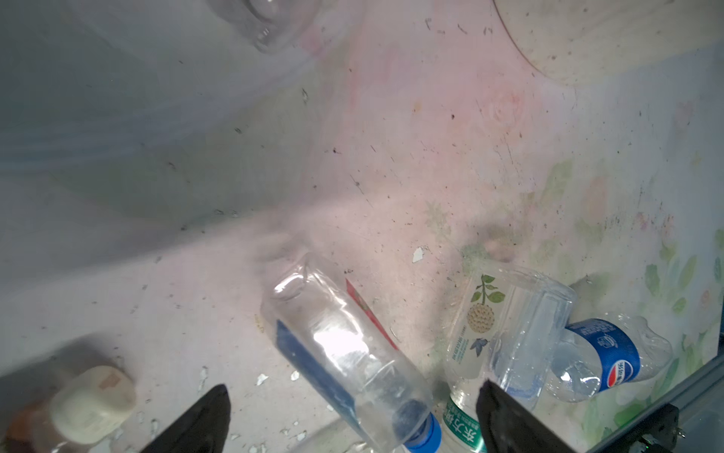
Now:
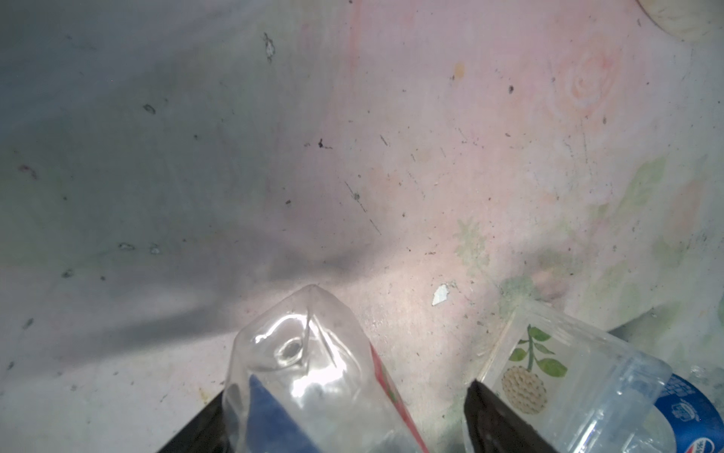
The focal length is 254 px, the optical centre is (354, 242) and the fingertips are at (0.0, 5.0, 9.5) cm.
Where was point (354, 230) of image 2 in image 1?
[356, 206]
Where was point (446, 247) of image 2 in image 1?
[419, 220]
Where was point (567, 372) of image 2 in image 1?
[505, 297]
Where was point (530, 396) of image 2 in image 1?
[484, 321]
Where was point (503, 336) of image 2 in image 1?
[468, 290]
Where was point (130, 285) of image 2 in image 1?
[218, 237]
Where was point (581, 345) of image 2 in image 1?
[513, 277]
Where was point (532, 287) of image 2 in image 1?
[485, 253]
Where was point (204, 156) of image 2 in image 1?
[266, 158]
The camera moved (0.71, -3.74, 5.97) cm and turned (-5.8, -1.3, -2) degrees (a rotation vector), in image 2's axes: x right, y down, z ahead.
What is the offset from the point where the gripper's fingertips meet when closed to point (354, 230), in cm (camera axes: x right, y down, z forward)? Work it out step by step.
Match in image 1: (356, 206)
Lens distortion: small
Without the rotation = (356, 206) rotated by (5.8, 1.3, 2) degrees = (364, 179)
Shift in y = 179 − 230 = -51 px
Pixels from centre = 179 − 242 = -63 px
Depth = (focal length × move down − pixels from centre × move ahead) / shift = (254 × (-3.74) − (-63) × 5.97) / (-51) = (-949.96 − (-376.11)) / (-51) = -573.85 / (-51) = 11.3 cm
Right of the camera = (x − centre x) × depth / focal length = (354 − 354) × 11.3 / 254 = 0.0 cm
Down from the camera = (y − centre y) × depth / focal length = (230 − 242) × 11.3 / 254 = -0.5 cm
From the fingertips = (right, down, depth) − fingertips = (0.0, -0.5, 11.3) − (0.0, 5.0, 9.5) = (0.0, -5.5, 1.8) cm
Between the fingers? no
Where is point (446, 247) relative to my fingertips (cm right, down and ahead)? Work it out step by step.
Match in image 1: (419, 220)
Lens distortion: small
Without the rotation = (419, 220) rotated by (5.8, 1.3, 2) degrees = (427, 196)
Shift in y = 196 − 247 = -51 px
Pixels from centre = 196 − 242 = -46 px
Depth = (focal length × move down − pixels from centre × move ahead) / shift = (254 × (-3.74) − (-46) × 5.97) / (-51) = (-949.96 − (-274.62)) / (-51) = -675.34 / (-51) = 13.2 cm
Right of the camera = (x − centre x) × depth / focal length = (446 − 354) × 13.2 / 254 = 4.8 cm
Down from the camera = (y − centre y) × depth / focal length = (247 − 242) × 13.2 / 254 = 0.3 cm
From the fingertips = (right, down, depth) − fingertips = (4.8, 0.3, 13.2) − (0.0, 5.0, 9.5) = (4.8, -4.7, 3.7) cm
Between the fingers? no
